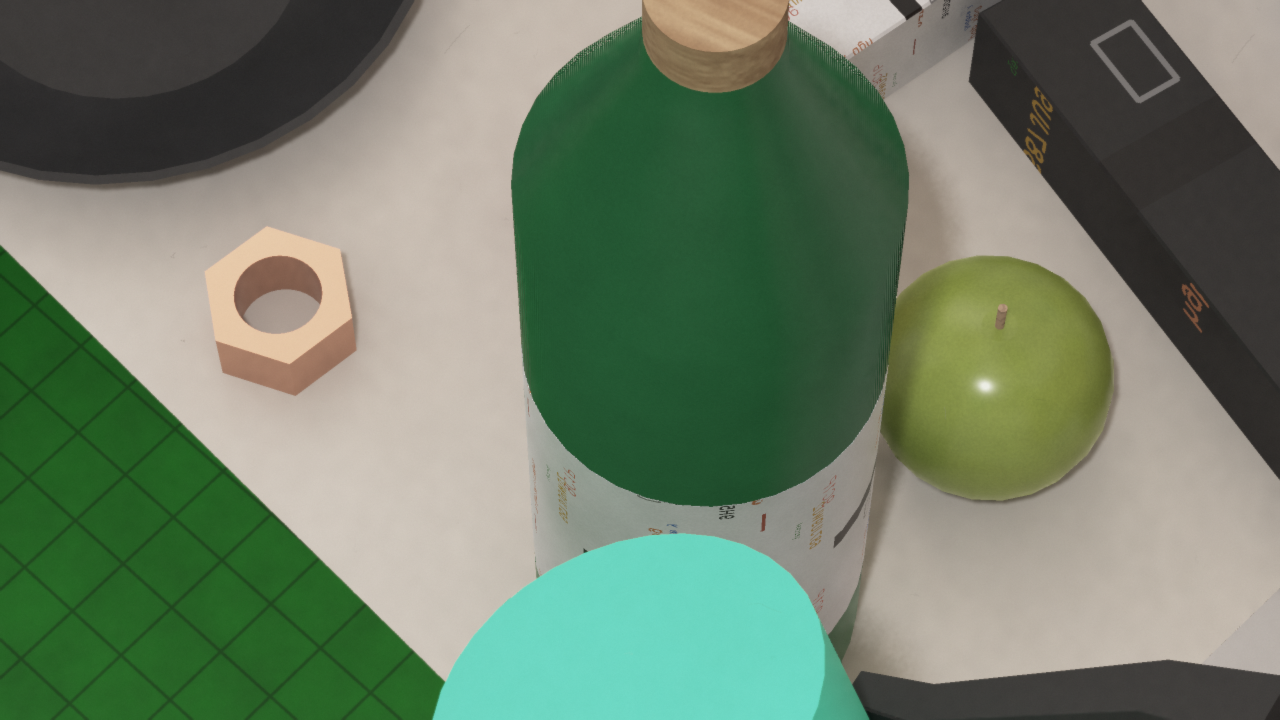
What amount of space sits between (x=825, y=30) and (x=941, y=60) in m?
0.055

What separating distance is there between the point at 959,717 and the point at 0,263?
1.484 meters

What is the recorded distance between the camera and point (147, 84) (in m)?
1.117

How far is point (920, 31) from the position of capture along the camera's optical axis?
1097 millimetres

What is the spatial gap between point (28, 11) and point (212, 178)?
7.9 centimetres

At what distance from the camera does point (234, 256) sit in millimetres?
1072

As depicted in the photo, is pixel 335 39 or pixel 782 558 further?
pixel 335 39

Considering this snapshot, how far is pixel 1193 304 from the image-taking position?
1054 mm

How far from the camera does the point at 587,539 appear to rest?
932mm

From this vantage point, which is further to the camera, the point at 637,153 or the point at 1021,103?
the point at 1021,103

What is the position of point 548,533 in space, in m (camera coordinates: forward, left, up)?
(0.960, 0.023, -0.044)

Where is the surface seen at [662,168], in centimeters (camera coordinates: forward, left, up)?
(79.5, -0.5, 4.0)

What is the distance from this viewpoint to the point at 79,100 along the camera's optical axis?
1.113 metres

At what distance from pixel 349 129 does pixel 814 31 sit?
0.141 m

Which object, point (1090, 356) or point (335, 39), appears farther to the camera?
point (335, 39)

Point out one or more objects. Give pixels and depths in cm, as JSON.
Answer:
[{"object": "bottle", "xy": [709, 292], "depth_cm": 81.0}]

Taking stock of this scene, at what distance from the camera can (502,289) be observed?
109.0 cm

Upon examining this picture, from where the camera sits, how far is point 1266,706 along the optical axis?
26.63 inches
